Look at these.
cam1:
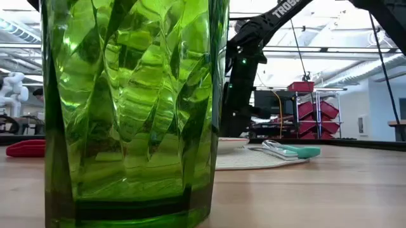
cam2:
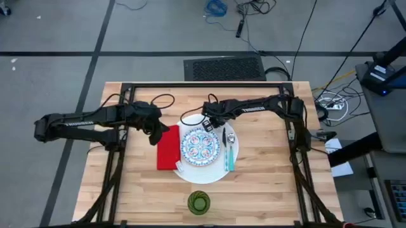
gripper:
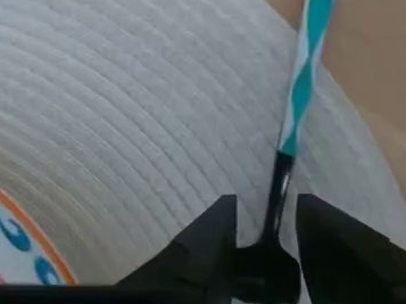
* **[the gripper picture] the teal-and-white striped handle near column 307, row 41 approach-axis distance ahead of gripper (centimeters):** 2
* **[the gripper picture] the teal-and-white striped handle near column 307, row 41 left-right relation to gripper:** right
